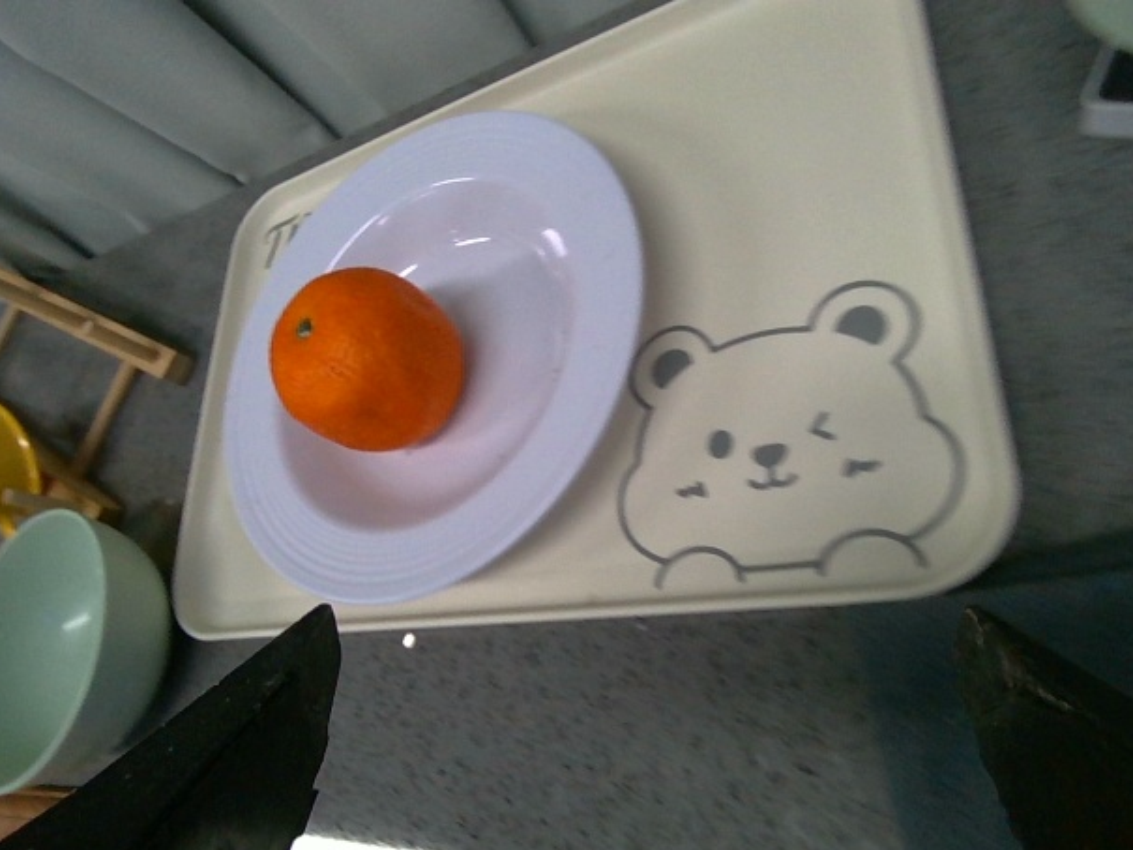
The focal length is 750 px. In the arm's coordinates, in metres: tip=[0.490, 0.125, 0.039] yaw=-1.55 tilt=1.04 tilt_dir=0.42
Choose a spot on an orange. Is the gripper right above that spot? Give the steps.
Orange: pixel (367, 358)
Going straight down, the gripper lands at: (871, 703)
Offset right in the picture: about -0.153 m
Offset up in the picture: about 0.125 m
Picture right, in the arm's axes = (cos(yaw), sin(yaw)) = (cos(-1.55), sin(-1.55)) = (0.021, -1.000)
Picture up, in the arm's axes = (-sin(yaw), cos(yaw)) = (1.000, 0.021)
Move = offset right * picture right + offset up * picture up = -0.153 * (0.021, -1.000) + 0.125 * (1.000, 0.021) = (0.122, 0.156) m
New position = tip + move = (0.490, 0.125) + (0.122, 0.156) = (0.612, 0.281) m
Distance to move = sqrt(0.122^2 + 0.156^2) = 0.198 m
Lined up (within 0.02 m)? 0.198 >= 0.02, so no
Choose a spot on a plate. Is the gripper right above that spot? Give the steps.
Plate: pixel (568, 279)
Going straight down, the gripper lands at: (871, 703)
Offset right in the picture: about -0.091 m
Offset up in the picture: about 0.165 m
Picture right, in the arm's axes = (cos(yaw), sin(yaw)) = (cos(-1.55), sin(-1.55)) = (0.021, -1.000)
Picture up, in the arm's axes = (-sin(yaw), cos(yaw)) = (1.000, 0.021)
Move = offset right * picture right + offset up * picture up = -0.091 * (0.021, -1.000) + 0.165 * (1.000, 0.021) = (0.163, 0.094) m
New position = tip + move = (0.490, 0.125) + (0.163, 0.094) = (0.653, 0.219) m
Distance to move = sqrt(0.163^2 + 0.094^2) = 0.188 m
Lined up (within 0.02 m)? 0.188 >= 0.02, so no
